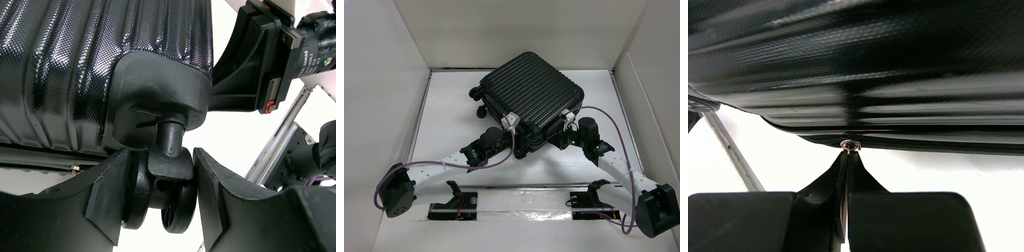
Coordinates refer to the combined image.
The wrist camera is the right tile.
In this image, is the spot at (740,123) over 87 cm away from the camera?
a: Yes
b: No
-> b: No
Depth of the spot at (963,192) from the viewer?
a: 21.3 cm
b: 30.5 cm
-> a: 21.3 cm
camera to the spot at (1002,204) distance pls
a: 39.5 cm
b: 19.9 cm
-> b: 19.9 cm
